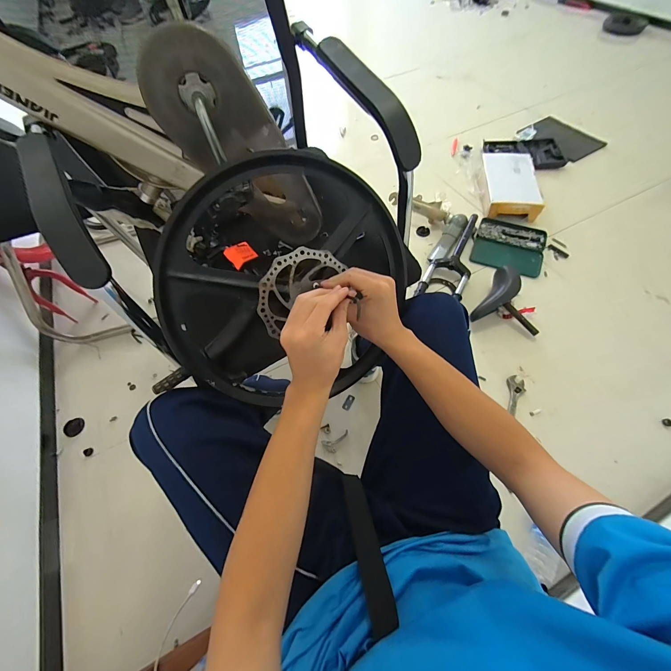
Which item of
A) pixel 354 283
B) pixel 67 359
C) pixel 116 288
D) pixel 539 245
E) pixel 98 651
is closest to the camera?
pixel 354 283

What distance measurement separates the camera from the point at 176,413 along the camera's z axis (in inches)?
15.30

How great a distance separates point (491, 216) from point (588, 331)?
0.56 meters

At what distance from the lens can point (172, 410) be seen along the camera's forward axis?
38.9 centimetres

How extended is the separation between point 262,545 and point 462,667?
0.648ft

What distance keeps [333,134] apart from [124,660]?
2.15 m

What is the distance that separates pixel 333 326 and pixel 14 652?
2.845 ft

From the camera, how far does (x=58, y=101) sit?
39.6 cm

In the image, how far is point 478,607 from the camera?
284 mm

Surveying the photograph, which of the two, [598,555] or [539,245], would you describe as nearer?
[598,555]

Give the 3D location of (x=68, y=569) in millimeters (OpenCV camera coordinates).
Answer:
(-643, 562, 711)

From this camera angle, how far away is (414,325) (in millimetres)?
461

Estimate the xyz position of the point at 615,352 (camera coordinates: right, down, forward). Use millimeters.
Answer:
(893, 55, 944)

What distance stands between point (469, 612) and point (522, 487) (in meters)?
0.13

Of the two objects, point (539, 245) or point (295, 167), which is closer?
point (295, 167)

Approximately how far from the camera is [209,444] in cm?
39.0

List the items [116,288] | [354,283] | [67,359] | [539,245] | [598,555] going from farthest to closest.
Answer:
[539,245] → [67,359] → [116,288] → [354,283] → [598,555]

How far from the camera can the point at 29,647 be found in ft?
1.91

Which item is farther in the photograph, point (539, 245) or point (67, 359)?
point (539, 245)

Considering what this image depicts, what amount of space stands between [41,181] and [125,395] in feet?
2.39

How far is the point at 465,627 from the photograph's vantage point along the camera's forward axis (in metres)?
0.28

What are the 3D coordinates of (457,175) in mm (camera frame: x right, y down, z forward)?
(583, -764, 1412)

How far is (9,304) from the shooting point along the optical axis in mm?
934
